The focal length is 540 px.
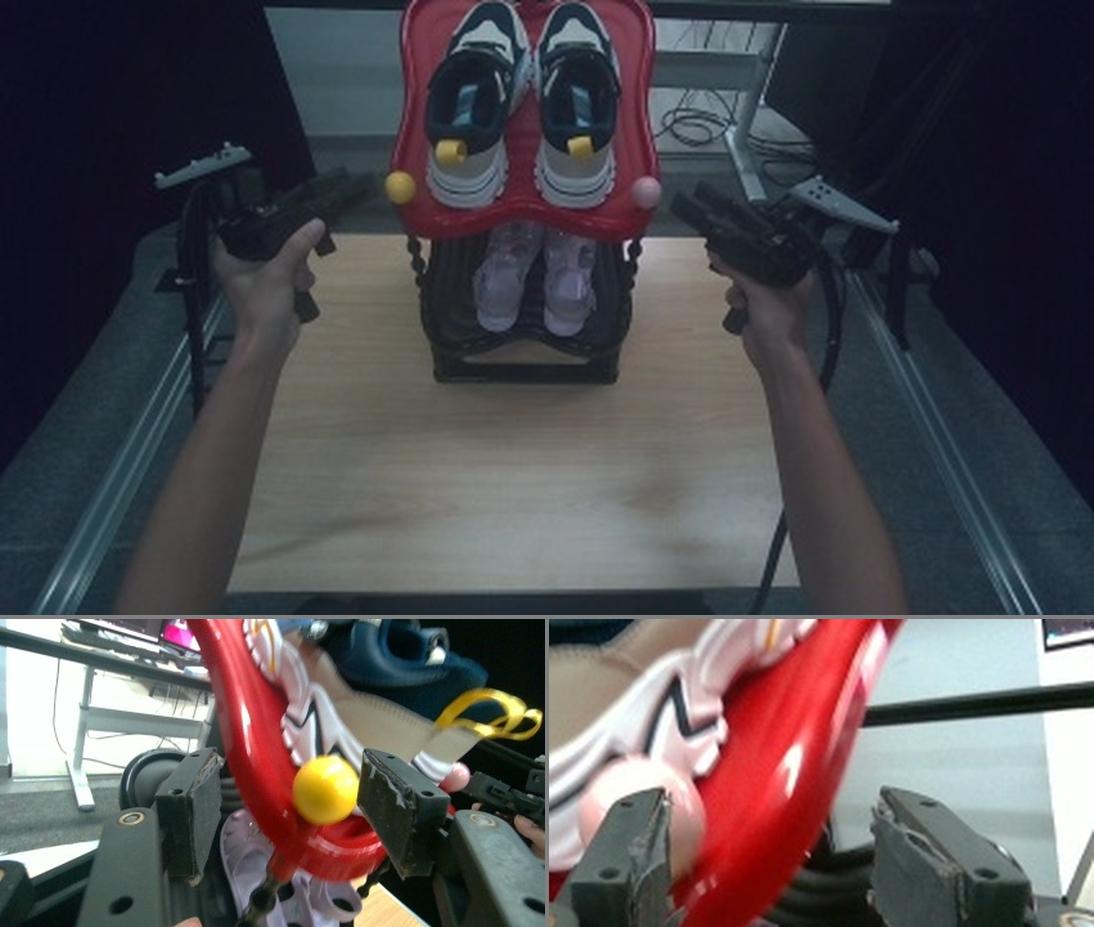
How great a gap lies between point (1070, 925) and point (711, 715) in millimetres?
147

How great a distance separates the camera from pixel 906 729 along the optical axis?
5.762ft

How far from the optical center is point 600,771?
16.2 centimetres

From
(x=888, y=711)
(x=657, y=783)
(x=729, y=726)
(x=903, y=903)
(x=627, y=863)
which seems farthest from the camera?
(x=888, y=711)

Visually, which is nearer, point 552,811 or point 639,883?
point 639,883

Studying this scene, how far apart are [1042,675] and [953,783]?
1.290ft

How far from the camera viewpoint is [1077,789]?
1784 millimetres

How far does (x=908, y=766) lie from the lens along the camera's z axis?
1.794m

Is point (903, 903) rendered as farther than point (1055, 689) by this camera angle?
No

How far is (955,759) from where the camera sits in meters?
1.714

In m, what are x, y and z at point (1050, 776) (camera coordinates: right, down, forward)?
(0.616, 0.014, 1.617)

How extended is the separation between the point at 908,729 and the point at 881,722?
24.35 inches

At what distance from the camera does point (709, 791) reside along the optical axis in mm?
183

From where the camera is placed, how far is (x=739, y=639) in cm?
20.5

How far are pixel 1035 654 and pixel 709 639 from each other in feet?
4.896

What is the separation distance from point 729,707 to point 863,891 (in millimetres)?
198

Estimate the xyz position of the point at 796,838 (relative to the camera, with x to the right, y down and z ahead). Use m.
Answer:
(-0.008, 0.020, 0.164)

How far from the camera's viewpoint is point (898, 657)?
170.5 centimetres

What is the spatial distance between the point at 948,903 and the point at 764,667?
15.8 cm

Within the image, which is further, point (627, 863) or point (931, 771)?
point (931, 771)

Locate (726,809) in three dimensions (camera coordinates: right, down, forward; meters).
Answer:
(-0.031, 0.012, 0.171)

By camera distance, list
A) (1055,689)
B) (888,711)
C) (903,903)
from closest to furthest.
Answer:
(903,903)
(1055,689)
(888,711)

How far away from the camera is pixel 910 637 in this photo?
5.469 feet
